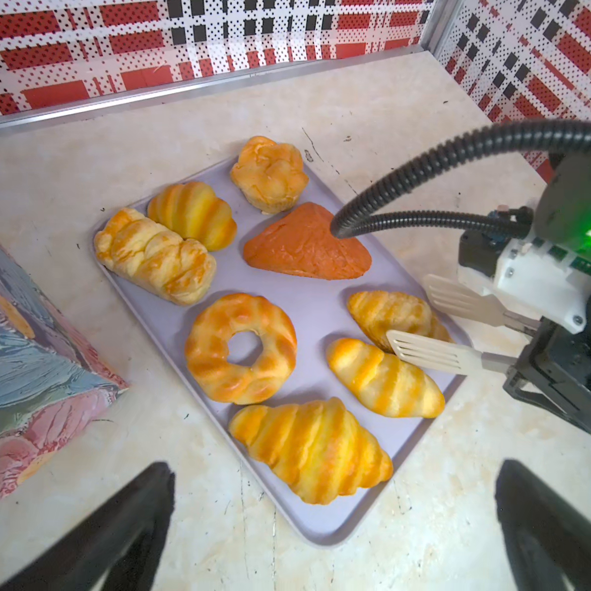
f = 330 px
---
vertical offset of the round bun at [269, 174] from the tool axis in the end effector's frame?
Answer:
30 mm up.
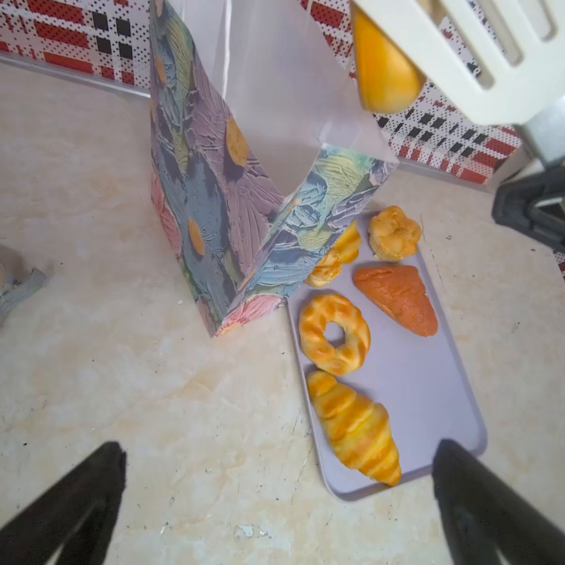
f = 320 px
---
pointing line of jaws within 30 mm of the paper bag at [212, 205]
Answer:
No.
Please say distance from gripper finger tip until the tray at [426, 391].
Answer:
Approx. 438 mm.
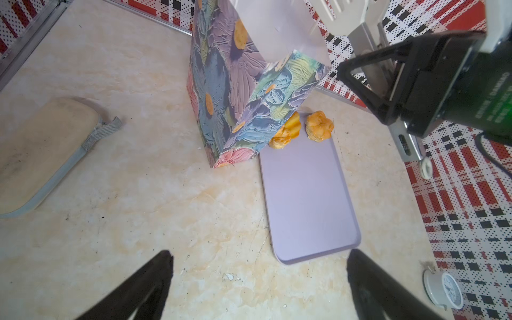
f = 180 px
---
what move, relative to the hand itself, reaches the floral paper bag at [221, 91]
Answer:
52 mm left, 51 mm up, 210 mm forward.
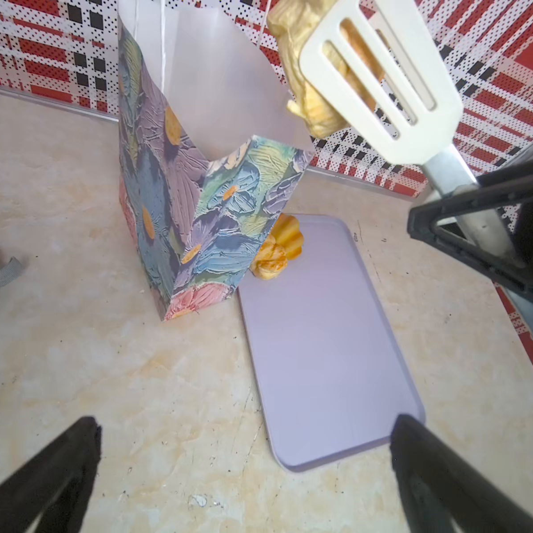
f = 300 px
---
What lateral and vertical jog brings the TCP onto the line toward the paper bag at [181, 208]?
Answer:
50 mm left, 14 mm up.
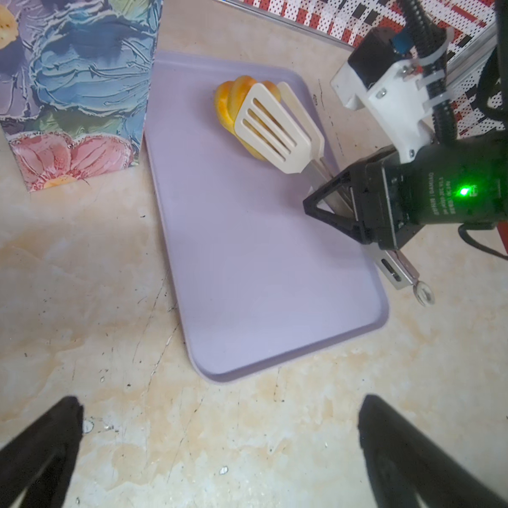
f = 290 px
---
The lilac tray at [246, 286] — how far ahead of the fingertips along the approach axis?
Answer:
Approx. 202 mm.
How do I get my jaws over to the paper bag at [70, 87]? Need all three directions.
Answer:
101 mm left, 93 mm up, 165 mm forward.
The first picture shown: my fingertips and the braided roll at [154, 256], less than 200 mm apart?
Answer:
No.
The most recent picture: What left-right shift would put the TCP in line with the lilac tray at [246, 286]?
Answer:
32 mm right.
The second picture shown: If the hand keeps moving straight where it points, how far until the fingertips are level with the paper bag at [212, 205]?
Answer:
Approx. 197 mm.
